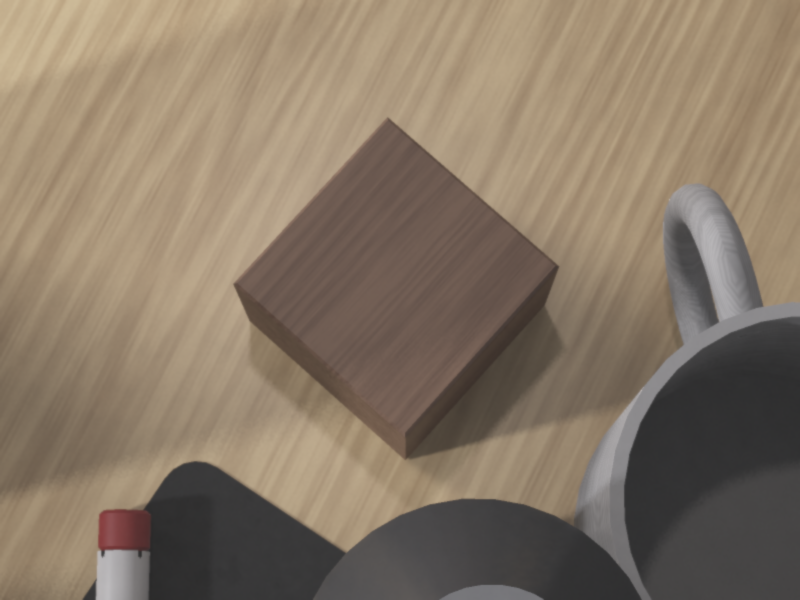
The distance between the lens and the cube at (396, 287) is 0.49 metres.
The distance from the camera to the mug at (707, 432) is 0.53 metres.
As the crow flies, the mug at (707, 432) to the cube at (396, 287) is 0.10 metres.
